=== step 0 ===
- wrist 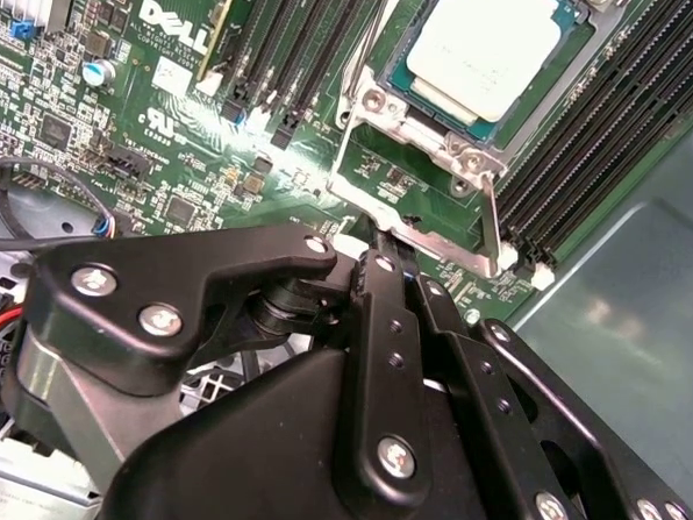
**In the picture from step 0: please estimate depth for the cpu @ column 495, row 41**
6.3 inches.

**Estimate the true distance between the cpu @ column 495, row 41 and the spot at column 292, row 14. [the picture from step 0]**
2.8 inches.

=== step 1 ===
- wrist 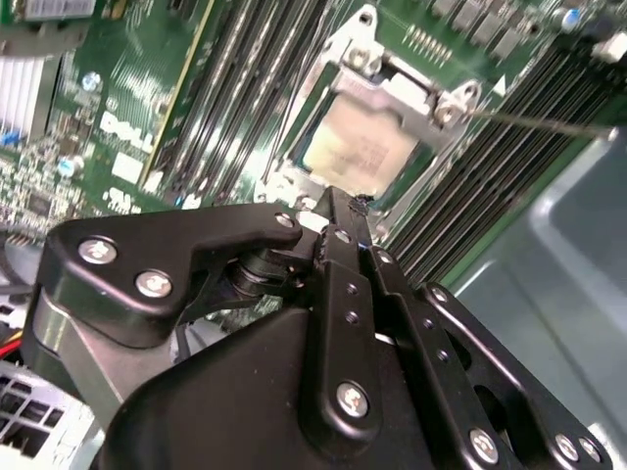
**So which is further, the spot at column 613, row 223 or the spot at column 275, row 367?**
The spot at column 613, row 223.

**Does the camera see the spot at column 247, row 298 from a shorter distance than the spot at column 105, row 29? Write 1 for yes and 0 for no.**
1

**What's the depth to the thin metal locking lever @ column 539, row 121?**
6.9 inches.

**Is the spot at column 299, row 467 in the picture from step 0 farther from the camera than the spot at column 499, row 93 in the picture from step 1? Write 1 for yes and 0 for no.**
0

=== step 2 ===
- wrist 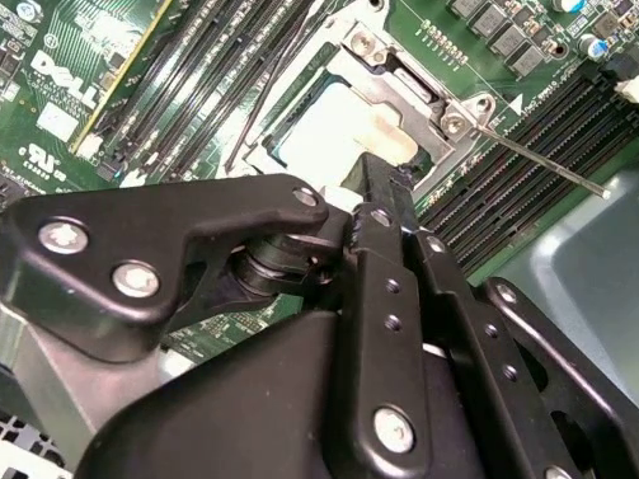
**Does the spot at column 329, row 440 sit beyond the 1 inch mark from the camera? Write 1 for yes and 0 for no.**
1

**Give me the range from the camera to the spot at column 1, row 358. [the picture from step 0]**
5.6 inches.

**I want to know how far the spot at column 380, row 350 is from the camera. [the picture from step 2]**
3.0 inches.

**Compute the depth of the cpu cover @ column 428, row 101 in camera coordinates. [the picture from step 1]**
6.7 inches.

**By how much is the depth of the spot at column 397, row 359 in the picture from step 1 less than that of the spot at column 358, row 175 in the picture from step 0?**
4.2 inches.

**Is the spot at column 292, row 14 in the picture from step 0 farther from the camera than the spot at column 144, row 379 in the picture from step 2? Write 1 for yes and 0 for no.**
1

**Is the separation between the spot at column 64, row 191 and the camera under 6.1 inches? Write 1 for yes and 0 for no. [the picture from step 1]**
0

